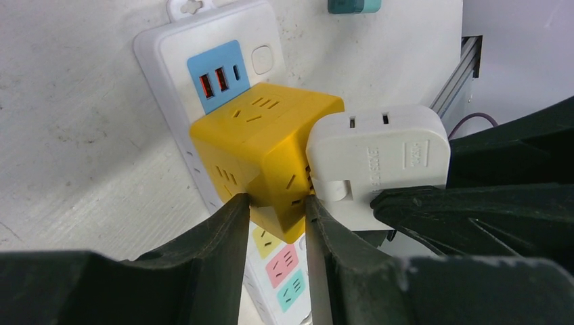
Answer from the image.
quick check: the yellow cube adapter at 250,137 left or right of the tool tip Looks like left.
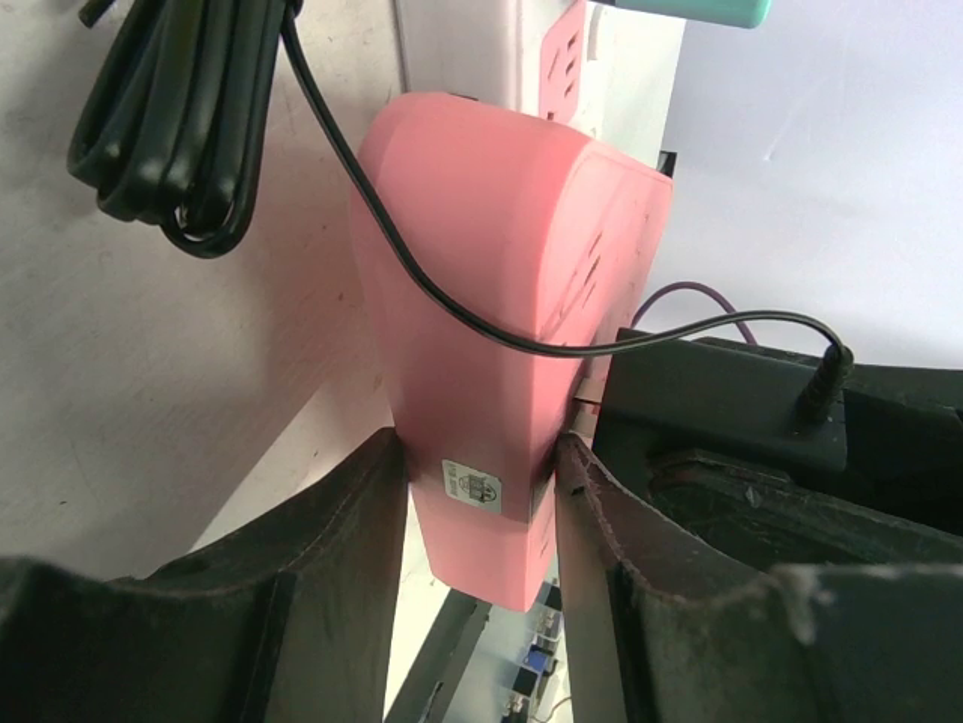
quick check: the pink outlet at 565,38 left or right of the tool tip Looks like right.
